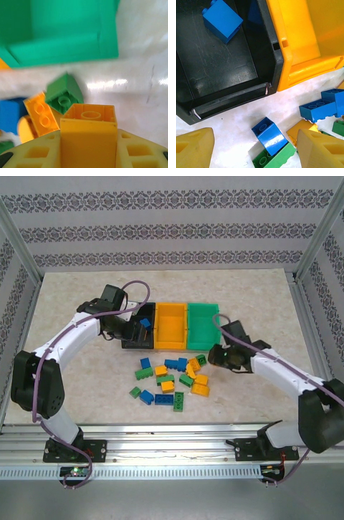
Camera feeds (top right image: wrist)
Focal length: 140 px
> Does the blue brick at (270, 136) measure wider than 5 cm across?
no
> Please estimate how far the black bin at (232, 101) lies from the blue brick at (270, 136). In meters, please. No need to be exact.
0.07 m
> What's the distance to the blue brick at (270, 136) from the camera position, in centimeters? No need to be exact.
19 cm
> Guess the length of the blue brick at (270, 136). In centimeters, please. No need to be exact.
5 cm
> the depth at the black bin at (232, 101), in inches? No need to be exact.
7 in
